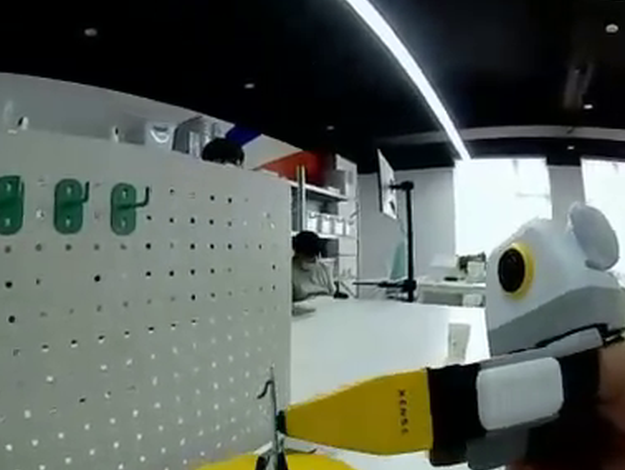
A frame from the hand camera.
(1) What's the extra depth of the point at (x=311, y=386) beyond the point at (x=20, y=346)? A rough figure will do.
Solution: 0.50 m.
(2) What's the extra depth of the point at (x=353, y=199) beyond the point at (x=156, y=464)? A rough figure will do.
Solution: 5.12 m.
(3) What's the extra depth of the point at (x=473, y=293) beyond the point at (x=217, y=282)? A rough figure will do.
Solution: 3.00 m.
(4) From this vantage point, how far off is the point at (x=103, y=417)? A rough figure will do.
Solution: 0.23 m.
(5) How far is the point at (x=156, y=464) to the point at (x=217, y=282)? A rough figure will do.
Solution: 0.21 m.
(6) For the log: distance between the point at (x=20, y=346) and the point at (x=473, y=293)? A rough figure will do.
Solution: 3.74 m.
